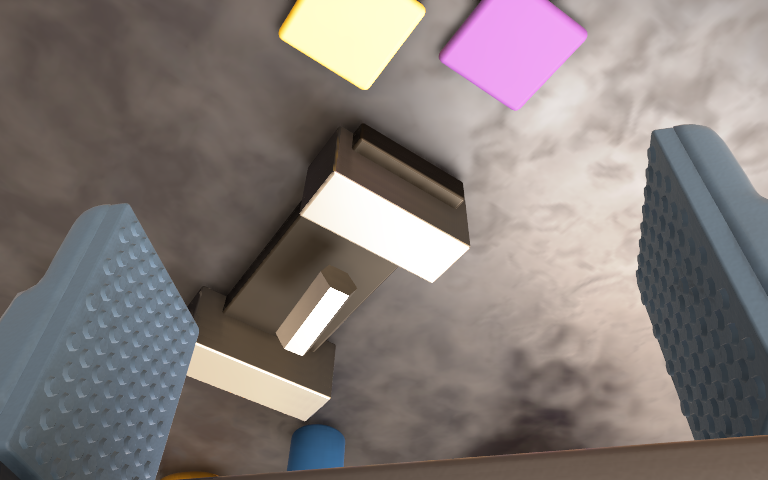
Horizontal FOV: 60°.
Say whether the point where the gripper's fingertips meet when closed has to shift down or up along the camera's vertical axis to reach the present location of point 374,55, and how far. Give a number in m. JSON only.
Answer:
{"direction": "up", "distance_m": 0.103}

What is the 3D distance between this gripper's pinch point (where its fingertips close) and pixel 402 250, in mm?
277

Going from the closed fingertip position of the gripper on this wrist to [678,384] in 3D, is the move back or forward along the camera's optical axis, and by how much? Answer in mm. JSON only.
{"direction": "back", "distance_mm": 19}

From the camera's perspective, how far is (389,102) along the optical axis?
39.5 centimetres

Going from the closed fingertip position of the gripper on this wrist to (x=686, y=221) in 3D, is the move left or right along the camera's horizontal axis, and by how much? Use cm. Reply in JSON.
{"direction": "right", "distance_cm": 4.3}

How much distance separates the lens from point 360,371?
571 mm

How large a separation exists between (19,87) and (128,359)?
343 millimetres

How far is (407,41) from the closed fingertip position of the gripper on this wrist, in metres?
0.263

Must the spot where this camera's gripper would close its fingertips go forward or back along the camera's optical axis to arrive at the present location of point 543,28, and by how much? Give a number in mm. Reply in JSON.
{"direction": "forward", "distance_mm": 223}

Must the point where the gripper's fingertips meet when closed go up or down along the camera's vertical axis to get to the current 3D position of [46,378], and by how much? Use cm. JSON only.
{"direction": "down", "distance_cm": 2.0}

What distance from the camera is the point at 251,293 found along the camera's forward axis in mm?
481

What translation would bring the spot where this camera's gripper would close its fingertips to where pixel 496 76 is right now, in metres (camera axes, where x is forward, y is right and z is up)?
(0.242, 0.062, 0.093)

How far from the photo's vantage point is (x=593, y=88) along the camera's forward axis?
1.267 feet

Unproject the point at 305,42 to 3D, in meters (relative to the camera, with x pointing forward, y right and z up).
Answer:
(0.363, -0.043, 0.108)

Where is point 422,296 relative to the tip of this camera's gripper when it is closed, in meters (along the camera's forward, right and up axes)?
(0.375, 0.028, -0.043)

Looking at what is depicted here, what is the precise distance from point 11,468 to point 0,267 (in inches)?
18.48

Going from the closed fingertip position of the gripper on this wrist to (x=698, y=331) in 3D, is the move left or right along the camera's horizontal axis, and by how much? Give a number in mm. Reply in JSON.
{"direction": "right", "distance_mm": 45}

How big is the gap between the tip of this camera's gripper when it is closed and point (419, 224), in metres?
0.264

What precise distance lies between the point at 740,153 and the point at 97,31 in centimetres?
39.1

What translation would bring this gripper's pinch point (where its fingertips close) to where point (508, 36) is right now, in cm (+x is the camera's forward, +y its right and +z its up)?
(22.6, 6.5, 11.1)
